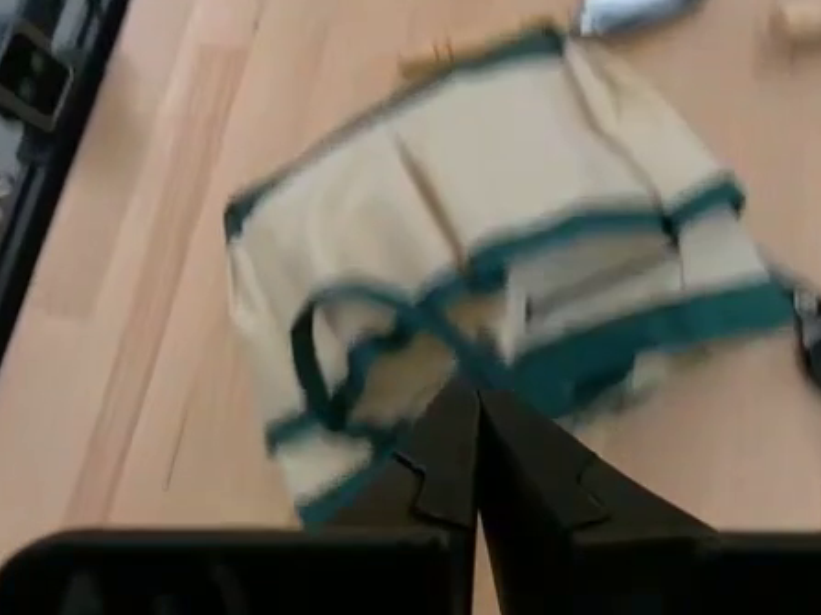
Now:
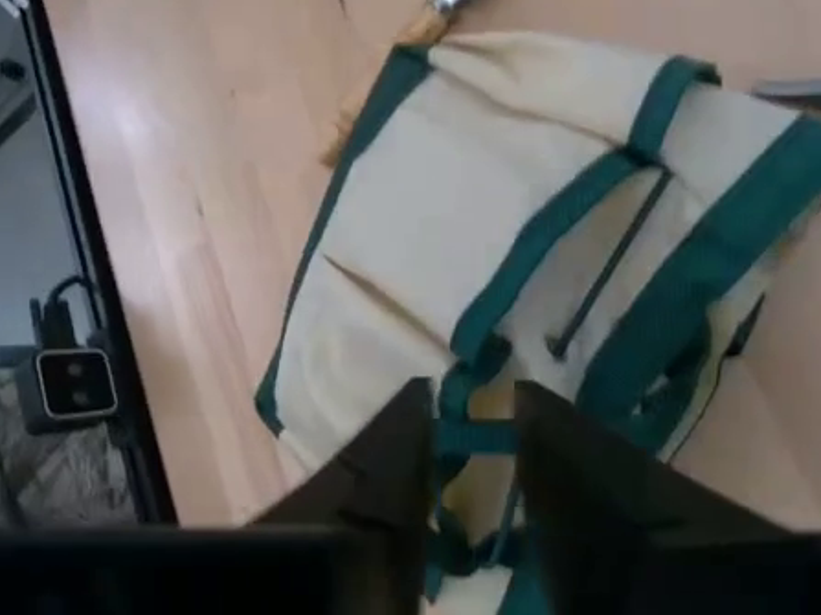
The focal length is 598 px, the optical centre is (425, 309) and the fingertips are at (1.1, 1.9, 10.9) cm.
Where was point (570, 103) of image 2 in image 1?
[644, 155]
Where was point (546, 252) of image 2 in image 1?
[573, 240]
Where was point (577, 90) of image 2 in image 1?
[654, 150]
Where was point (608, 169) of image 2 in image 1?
[646, 220]
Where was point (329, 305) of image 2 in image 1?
[370, 168]
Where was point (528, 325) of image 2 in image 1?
[522, 278]
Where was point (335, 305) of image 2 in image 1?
[376, 171]
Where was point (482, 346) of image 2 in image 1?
[491, 271]
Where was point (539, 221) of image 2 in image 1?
[579, 216]
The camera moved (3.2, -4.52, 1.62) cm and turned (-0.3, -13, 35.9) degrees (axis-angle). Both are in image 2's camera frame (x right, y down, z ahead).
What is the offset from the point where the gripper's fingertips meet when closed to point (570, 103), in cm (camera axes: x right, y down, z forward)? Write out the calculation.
In image 1: (644, 155)
Lens distortion: small
Corrected for the turn = (644, 155) rotated by (0.3, 13, -35.9) degrees = (652, -15)
Parallax in y = -15 − 103 = -118 px
Pixels from centre = -15 − 309 = -324 px
Depth = (focal length × move down − pixels from centre × move ahead) / parallax = (598 × (-4.52) − (-324) × 1.62) / (-118) = (-2702.96 − (-524.88)) / (-118) = -2178.08 / (-118) = 18.5 cm
Right of the camera = (x − centre x) × depth / focal length = (570 − 425) × 18.5 / 598 = 4.5 cm
Down from the camera = (y − centre y) × depth / focal length = (103 − 309) × 18.5 / 598 = -6.4 cm
From the fingertips = (right, down, depth) − fingertips = (4.5, -6.4, 18.5) − (1.1, 1.9, 10.9) = (3.4, -8.3, 7.6) cm
Between the fingers? no
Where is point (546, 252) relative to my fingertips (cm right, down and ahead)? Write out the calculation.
In image 1: (573, 240)
Lens distortion: small
Corrected for the turn = (573, 240) rotated by (0.3, 13, -35.9) degrees = (641, 109)
Parallax in y = 109 − 252 = -143 px
Pixels from centre = 109 − 309 = -200 px
Depth = (focal length × move down − pixels from centre × move ahead) / parallax = (598 × (-4.52) − (-200) × 1.62) / (-143) = (-2702.96 − (-324)) / (-143) = -2378.96 / (-143) = 16.6 cm
Right of the camera = (x − centre x) × depth / focal length = (546 − 425) × 16.6 / 598 = 3.4 cm
Down from the camera = (y − centre y) × depth / focal length = (252 − 309) × 16.6 / 598 = -1.6 cm
From the fingertips = (right, down, depth) − fingertips = (3.4, -1.6, 16.6) − (1.1, 1.9, 10.9) = (2.3, -3.5, 5.7) cm
Between the fingers? no
